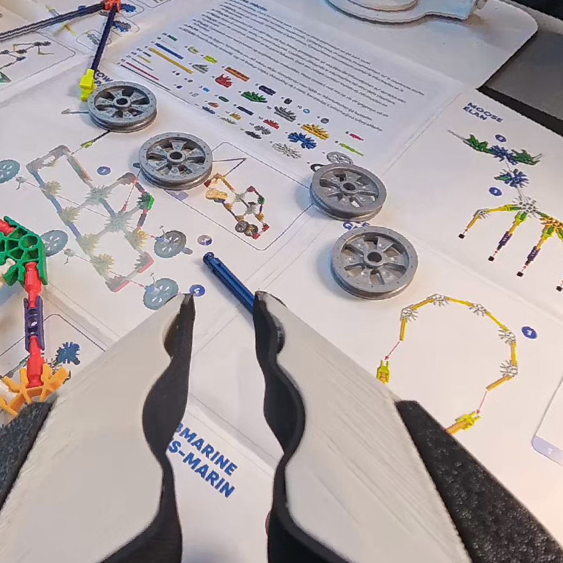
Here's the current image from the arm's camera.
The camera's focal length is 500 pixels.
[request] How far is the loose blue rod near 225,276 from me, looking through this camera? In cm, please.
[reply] 22.1
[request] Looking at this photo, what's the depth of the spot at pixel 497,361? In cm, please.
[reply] 21.9
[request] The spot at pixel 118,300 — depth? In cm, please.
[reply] 20.9
